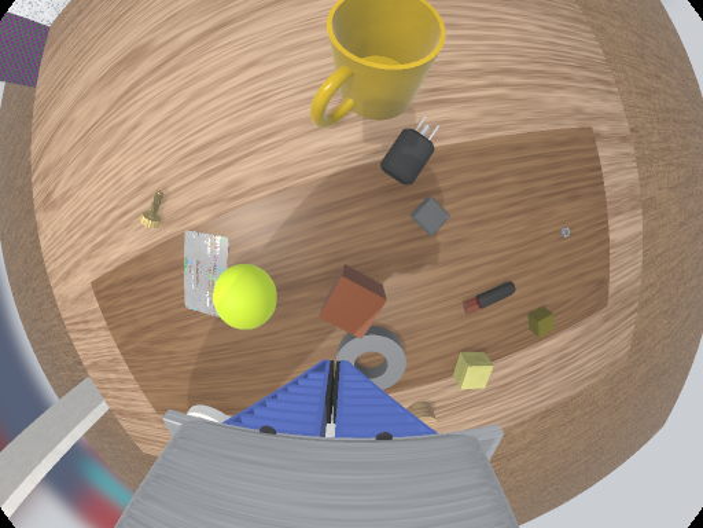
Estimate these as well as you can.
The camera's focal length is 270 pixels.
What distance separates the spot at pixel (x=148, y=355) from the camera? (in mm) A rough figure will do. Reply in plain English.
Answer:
It's about 274 millimeters away.
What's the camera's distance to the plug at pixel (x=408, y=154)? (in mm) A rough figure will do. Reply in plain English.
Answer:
Roughly 184 millimeters from the viewpoint.
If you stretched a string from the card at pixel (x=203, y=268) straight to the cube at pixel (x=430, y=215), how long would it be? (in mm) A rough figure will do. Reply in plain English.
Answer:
They're about 220 millimeters apart.
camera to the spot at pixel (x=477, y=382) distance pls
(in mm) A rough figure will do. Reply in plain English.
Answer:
It's 229 millimeters away.
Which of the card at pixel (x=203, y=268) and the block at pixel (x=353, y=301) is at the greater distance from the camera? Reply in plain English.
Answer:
The card lies farther out.
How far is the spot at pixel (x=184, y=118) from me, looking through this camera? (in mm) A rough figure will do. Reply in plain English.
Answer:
Depth: 209 millimeters.
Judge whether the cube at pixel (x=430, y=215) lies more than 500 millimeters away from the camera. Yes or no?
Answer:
no
